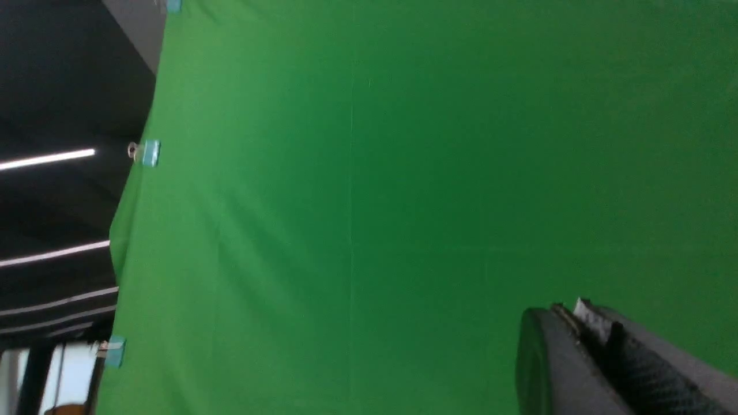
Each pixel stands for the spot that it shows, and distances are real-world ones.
Question: How far is it from the spot at pixel (457, 335) over to the spot at pixel (276, 370)?
Answer: 23.2 centimetres

Question: Depth to the spot at pixel (166, 361), please.
Answer: 64.9 centimetres

Question: Range to the spot at pixel (343, 183)?
Answer: 68.5 centimetres

Question: How far does the camera sit from the spot at pixel (383, 285)?
Answer: 66.2 centimetres

Question: Give the depth of the spot at pixel (455, 204) relative to the camera.
Answer: 67.3 centimetres

Question: Camera distance of the spot at pixel (457, 335)?
Answer: 65.9 centimetres

